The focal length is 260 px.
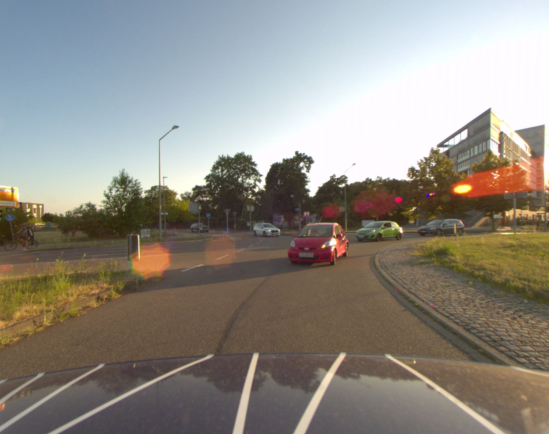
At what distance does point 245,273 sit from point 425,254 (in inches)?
299

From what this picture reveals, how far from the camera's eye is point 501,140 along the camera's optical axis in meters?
74.6

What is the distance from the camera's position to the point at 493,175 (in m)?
41.7

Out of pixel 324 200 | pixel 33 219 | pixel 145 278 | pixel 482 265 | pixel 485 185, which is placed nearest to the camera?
pixel 145 278

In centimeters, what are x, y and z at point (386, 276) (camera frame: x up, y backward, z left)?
(-168, -748, -313)

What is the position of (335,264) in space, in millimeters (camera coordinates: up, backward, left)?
(-1677, -9155, -2110)

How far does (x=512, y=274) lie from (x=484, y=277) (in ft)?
2.47

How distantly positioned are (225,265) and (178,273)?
2032 millimetres

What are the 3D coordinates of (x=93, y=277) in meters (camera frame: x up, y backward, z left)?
(-1.63, -6.55, 4.91)

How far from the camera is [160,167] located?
2340 cm

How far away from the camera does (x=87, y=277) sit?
20.6 feet

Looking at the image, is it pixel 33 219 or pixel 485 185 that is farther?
pixel 485 185

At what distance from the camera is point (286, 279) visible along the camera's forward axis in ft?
24.4

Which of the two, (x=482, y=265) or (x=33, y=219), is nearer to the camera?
(x=482, y=265)

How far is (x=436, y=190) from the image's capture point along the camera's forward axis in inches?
1557

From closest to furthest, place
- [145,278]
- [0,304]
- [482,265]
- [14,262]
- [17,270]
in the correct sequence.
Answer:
[0,304], [145,278], [482,265], [17,270], [14,262]

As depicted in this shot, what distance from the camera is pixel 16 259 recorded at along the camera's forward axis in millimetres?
12962

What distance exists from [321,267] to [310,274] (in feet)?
4.65

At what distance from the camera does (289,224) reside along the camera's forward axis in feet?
175

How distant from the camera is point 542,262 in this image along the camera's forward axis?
320 inches

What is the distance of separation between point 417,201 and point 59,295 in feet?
153

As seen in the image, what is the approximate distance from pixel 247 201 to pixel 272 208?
7639 mm

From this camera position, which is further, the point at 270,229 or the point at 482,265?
the point at 270,229
